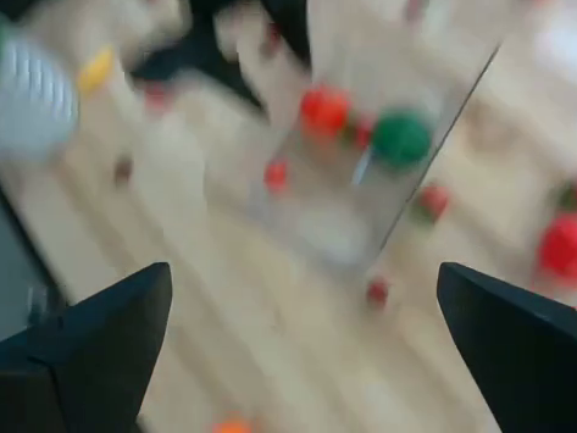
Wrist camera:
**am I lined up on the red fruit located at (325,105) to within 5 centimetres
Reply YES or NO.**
YES

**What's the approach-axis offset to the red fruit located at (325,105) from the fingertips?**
about 31.7 centimetres

